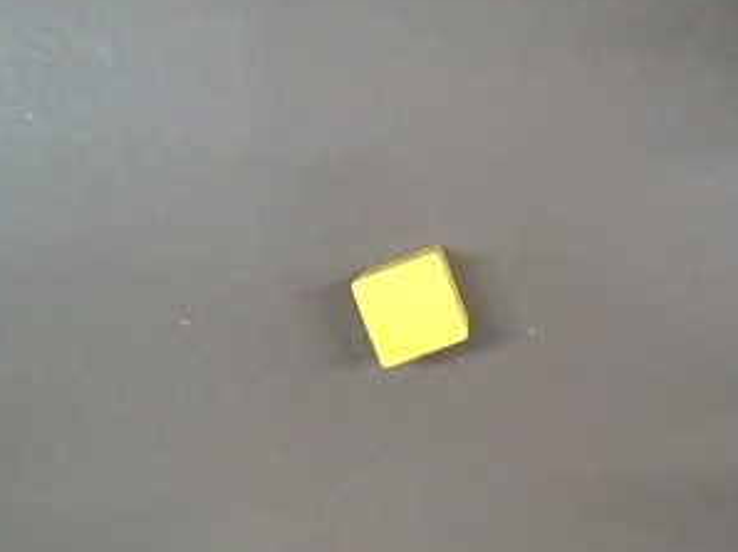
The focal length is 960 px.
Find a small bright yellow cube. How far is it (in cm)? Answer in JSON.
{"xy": [412, 310], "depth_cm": 49.6}
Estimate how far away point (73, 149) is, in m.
0.539
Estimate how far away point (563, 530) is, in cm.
56.9
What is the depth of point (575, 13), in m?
0.523
